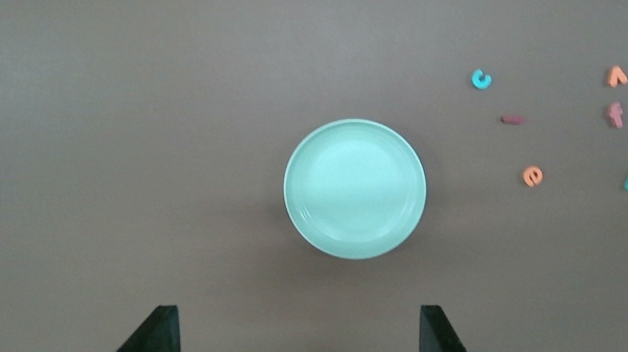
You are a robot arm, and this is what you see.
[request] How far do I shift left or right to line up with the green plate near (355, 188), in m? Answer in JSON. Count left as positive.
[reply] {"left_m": -0.051}
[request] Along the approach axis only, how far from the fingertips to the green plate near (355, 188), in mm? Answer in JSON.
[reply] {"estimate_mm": 421}
